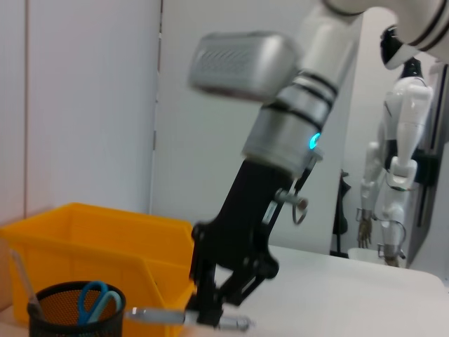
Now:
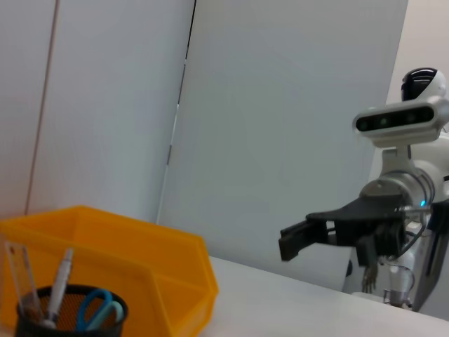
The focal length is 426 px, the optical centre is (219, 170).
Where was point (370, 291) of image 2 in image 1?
[365, 246]
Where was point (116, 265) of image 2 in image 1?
[112, 259]
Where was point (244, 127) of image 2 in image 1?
[224, 108]
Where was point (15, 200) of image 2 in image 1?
[12, 206]
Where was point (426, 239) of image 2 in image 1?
[415, 192]
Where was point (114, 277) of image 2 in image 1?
[110, 269]
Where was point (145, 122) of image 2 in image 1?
[128, 114]
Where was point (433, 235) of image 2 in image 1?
[420, 187]
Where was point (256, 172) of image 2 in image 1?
[240, 150]
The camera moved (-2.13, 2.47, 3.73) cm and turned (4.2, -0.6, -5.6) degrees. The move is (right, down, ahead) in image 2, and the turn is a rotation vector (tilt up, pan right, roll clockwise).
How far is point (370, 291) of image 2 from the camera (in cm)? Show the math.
Same point in image 1: (365, 246)
Lens distortion: small
Without the rotation = (365, 246) rotated by (-4.2, 0.6, 5.6) degrees = (363, 294)
Disparity in x = 363 − 370 = -7 px, too small to triangulate
Estimated depth ≈ 231.8 cm
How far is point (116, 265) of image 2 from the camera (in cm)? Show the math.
Same point in image 1: (112, 259)
Lens distortion: small
Without the rotation = (112, 259) rotated by (-4.2, 0.6, 5.6) degrees = (105, 281)
Disparity in y = 281 − 265 = 16 px
Pixels from centre = 281 − 170 = 111 px
Depth = (focal length × move down − pixels from centre × move ahead) ÷ disparity = (426 × 2.47 − 111 × 3.73) ÷ 16 = (1052.22 − 414.03) ÷ 16 = 638.19 ÷ 16 = 39.9 cm
